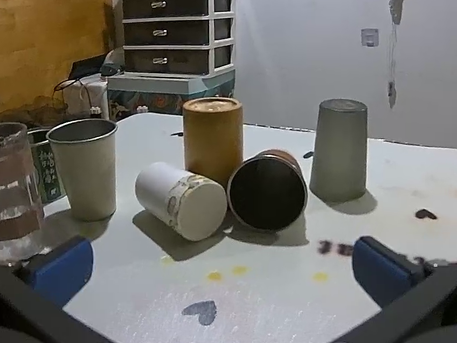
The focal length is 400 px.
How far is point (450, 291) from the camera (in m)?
0.071
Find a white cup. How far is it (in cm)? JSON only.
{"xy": [185, 200], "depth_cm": 38.6}
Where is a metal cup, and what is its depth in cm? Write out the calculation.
Pixel: (266, 191)
Edge pixels: (229, 204), (304, 180)
Size in pixels = √((304 − 229)² + (204 − 180)²) = 79 px
True size ≈ 8.3 cm
Distance = focal length × true size ÷ size in pixels = 400 × 8.3 ÷ 79 = 42.0 cm
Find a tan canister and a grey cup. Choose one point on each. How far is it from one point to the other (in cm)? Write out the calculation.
Tan canister: at (212, 120), depth ≈ 44.0 cm
Grey cup: at (338, 179), depth ≈ 47.7 cm
Difference in the image plane ≈ 16.8 cm
Depth difference = 47.7 − 44.0 = 3.7 cm
Distance = √(difference in the image plane² + depth difference²) = √(16.8² + 3.7²) = 17.2 cm
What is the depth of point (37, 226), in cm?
38.2
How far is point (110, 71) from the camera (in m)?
1.368
